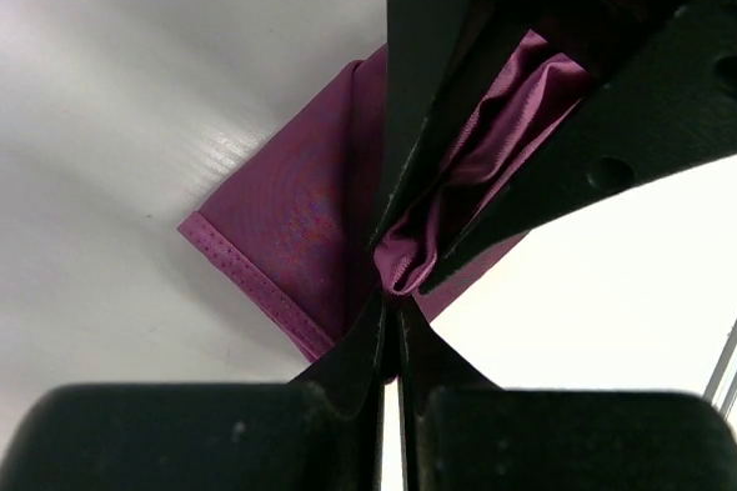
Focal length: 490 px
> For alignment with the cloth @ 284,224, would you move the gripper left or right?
left
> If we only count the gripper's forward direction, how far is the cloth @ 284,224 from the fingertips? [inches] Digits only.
0.9
